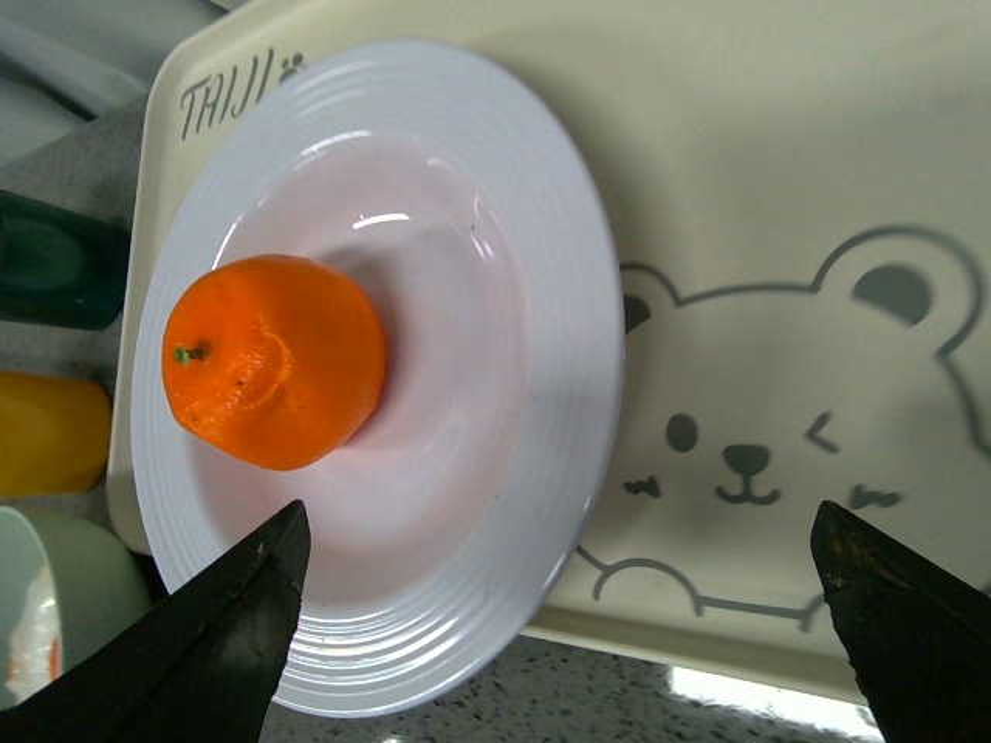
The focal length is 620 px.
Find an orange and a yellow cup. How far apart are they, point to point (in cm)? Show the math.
Orange: at (273, 344), depth ≈ 18.4 cm
Yellow cup: at (53, 418), depth ≈ 31.8 cm
Difference in the image plane ≈ 16.7 cm
Depth difference = 31.8 - 18.4 = 13.4 cm
Distance = sqrt(difference in the image plane^2 + depth difference^2) = sqrt(16.7^2 + 13.4^2) = 21.4 cm
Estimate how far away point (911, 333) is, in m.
0.145
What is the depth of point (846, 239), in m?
0.155
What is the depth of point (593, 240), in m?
0.162
